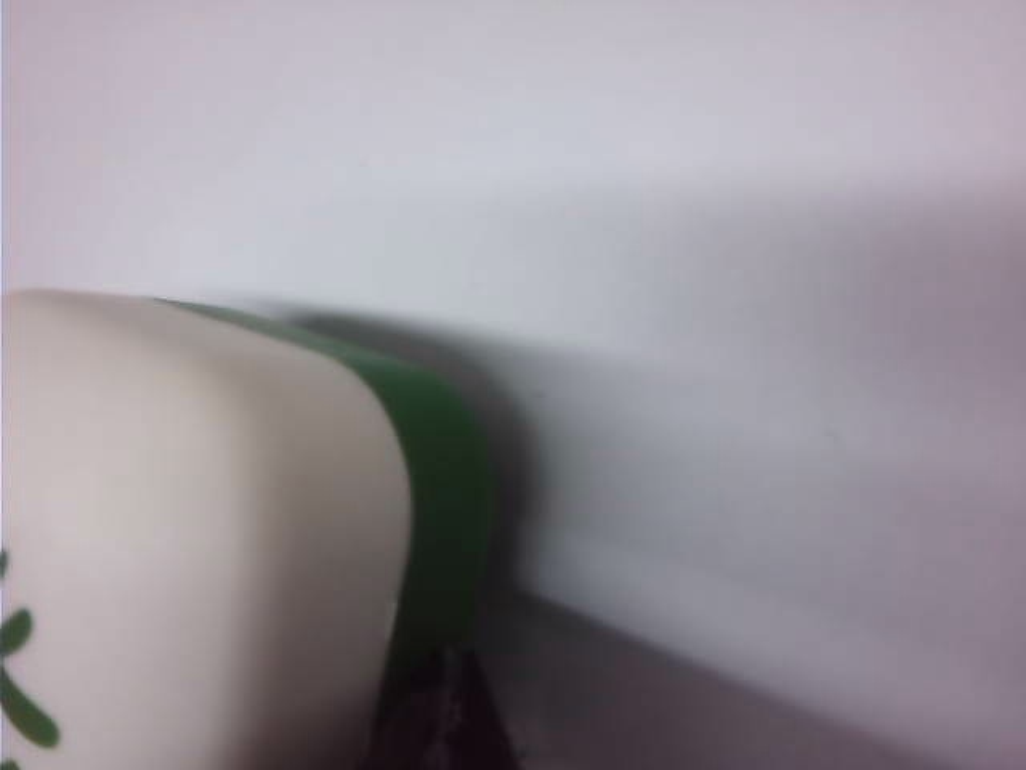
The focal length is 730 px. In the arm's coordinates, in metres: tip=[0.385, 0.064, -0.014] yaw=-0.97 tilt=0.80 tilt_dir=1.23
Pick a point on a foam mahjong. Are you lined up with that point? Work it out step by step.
Foam mahjong: at (194, 531)
Going straight down, the gripper lands at: (454, 666)
Offset right in the picture: about -0.009 m
Offset up in the picture: about 0.020 m
Picture right, in the arm's axes = (cos(yaw), sin(yaw)) = (cos(-0.97), sin(-0.97)) = (0.565, -0.825)
Picture up, in the arm's axes = (-sin(yaw), cos(yaw)) = (0.825, 0.565)
Move = offset right * picture right + offset up * picture up = -0.009 * (0.565, -0.825) + 0.020 * (0.825, 0.565) = (0.011, 0.019) m
Target = tip + move = (0.385, 0.064) + (0.011, 0.019) = (0.396, 0.083) m
Distance to move = sqrt(0.011^2 + 0.019^2) = 0.022 m
Lined up (within 0.02 m)? 0.022 >= 0.02, so no
